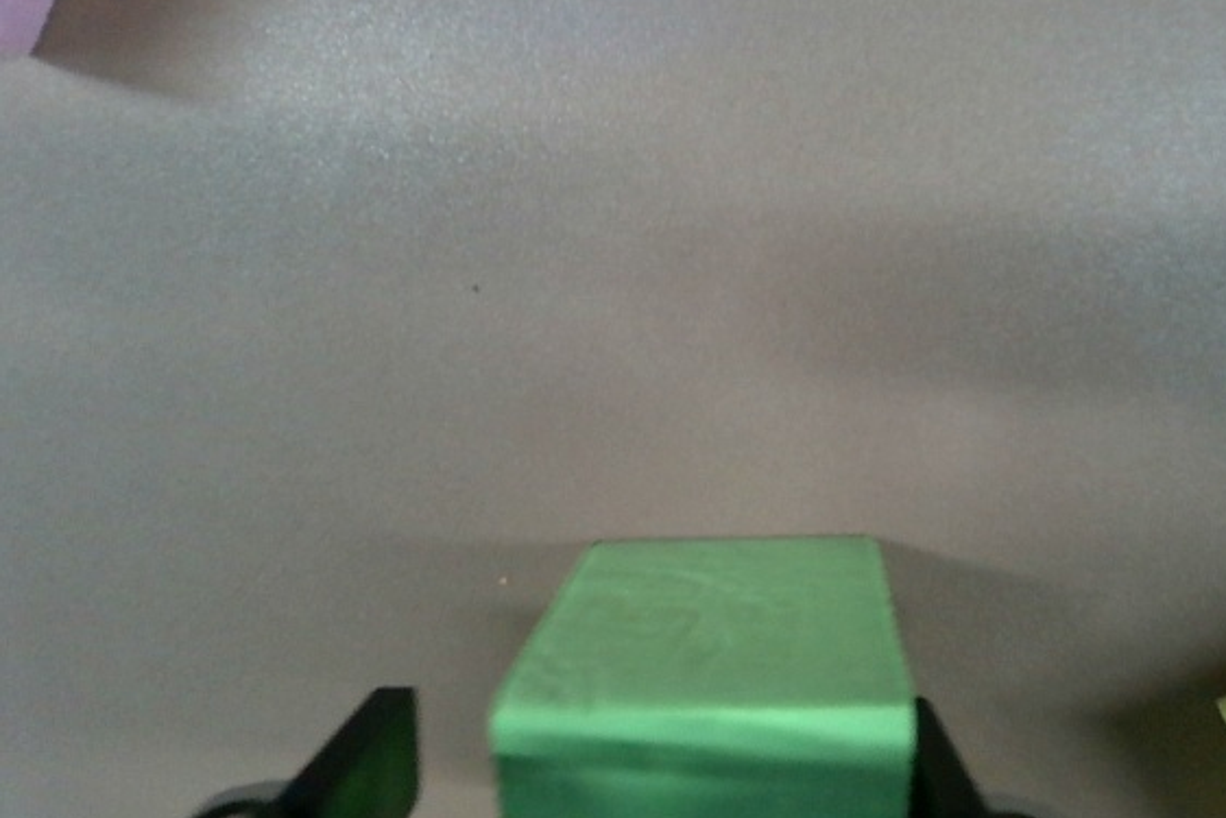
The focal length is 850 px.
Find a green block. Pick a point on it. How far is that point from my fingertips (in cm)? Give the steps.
Where the fingertips would meet: at (651, 741), depth ≈ 16.4 cm
Green block: at (705, 738), depth ≈ 11.5 cm
Forward = object depth - fingertip depth = 11.5 - 16.4 = -4.9 cm
Right of the fingertips ≈ 1.0 cm
Down from the fingertips ≈ -1.9 cm
Distance = √(forward² + right² + down²) = √((-4.9)² + 1.0² + (-1.9)²) = 5.3 cm
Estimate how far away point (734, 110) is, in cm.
14.9
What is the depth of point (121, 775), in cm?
20.3
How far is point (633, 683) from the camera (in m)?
0.12
